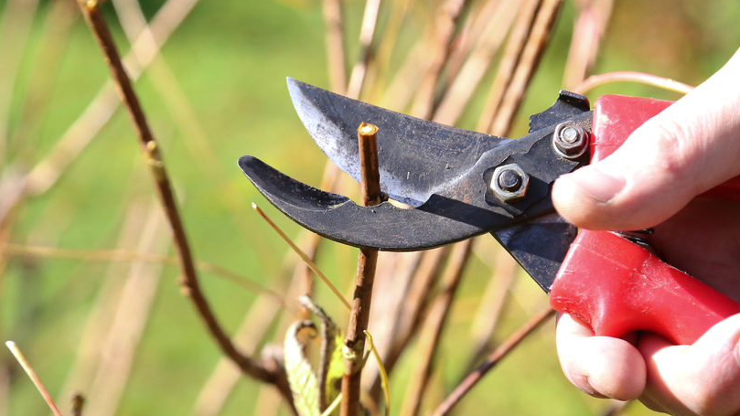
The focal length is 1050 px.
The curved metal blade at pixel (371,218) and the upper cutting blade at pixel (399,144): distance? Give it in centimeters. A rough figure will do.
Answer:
3
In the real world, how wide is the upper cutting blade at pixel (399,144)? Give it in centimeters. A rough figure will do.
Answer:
2
